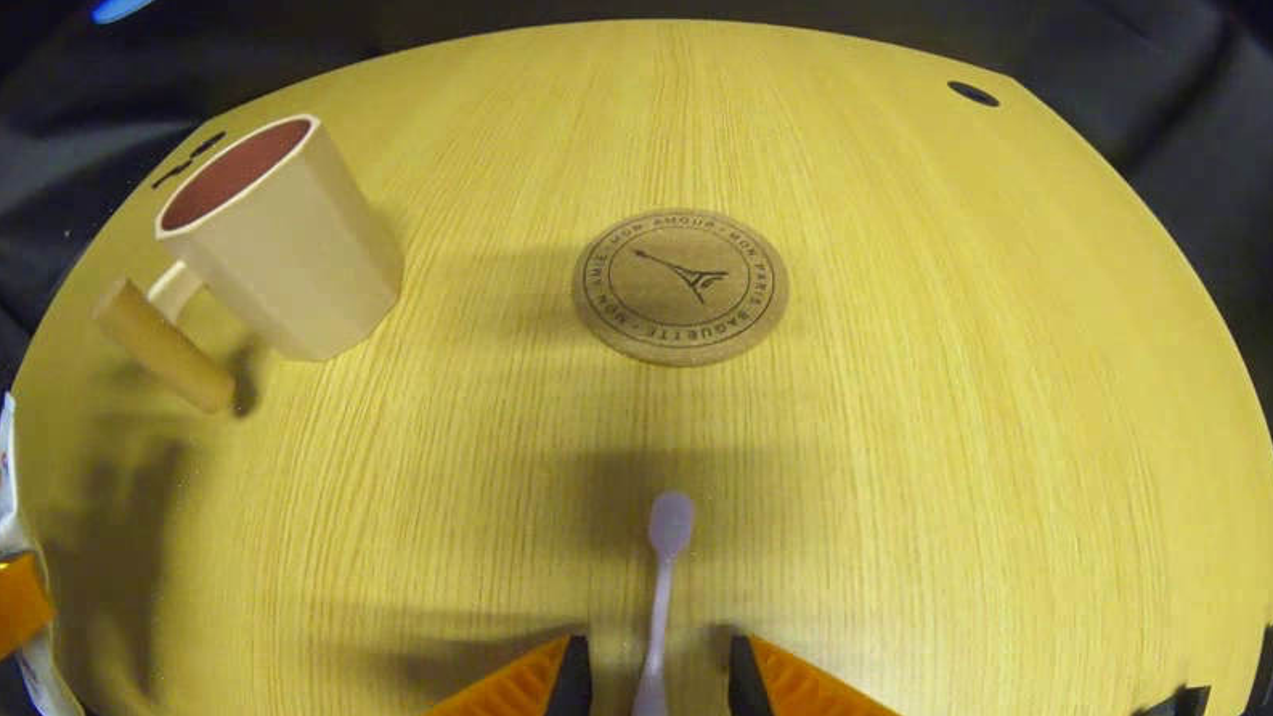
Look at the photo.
The span of the coaster at x=678, y=275 from edge to edge is 3.6 inches.
Looking through the camera, the beige cup is about 5.4 inches away.
Between the coaster at x=678, y=275 and the white toothbrush, the object deeper in the scene is the coaster.
